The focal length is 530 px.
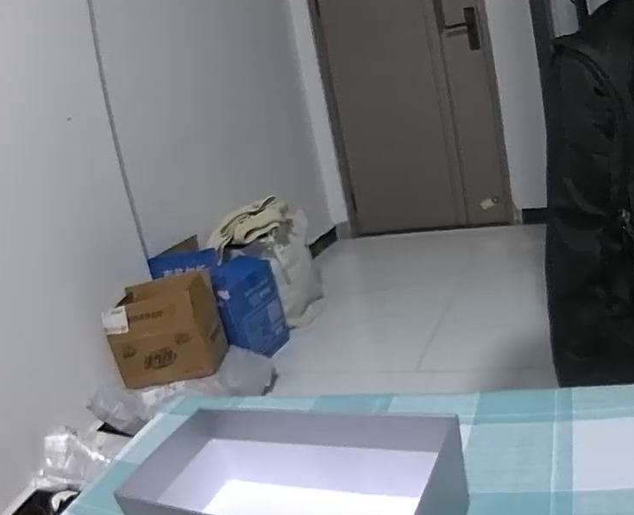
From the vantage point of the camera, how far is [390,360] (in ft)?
4.619

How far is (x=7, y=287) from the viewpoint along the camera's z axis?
3.560 feet

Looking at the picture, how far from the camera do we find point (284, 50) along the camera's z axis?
8.010 feet

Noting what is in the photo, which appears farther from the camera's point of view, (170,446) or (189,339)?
(189,339)

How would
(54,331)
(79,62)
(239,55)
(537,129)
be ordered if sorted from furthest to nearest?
1. (537,129)
2. (239,55)
3. (79,62)
4. (54,331)

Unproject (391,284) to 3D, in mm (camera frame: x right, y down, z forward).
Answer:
(278, 100, 1992)

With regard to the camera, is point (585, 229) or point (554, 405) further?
point (585, 229)

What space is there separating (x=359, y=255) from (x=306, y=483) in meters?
2.137

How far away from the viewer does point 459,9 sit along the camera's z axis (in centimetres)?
226.7

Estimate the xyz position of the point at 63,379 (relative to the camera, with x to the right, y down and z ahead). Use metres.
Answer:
(-0.638, 0.264, 1.192)

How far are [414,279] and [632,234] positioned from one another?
61.88 inches

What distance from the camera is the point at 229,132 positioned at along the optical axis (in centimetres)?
200.2

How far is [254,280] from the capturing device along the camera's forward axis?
1540mm

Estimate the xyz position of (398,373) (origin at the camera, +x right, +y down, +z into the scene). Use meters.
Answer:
(0.206, 0.295, 1.328)

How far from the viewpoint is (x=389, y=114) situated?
8.435 ft

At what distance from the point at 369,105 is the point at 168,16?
120.9 centimetres

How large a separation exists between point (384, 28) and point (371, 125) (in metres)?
0.507

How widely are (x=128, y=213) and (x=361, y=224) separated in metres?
1.539

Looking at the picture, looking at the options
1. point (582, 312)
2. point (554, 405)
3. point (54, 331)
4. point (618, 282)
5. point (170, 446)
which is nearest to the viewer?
point (170, 446)

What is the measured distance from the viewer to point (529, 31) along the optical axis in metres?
2.161

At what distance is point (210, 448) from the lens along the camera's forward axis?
0.352 m

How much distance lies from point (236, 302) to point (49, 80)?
813mm
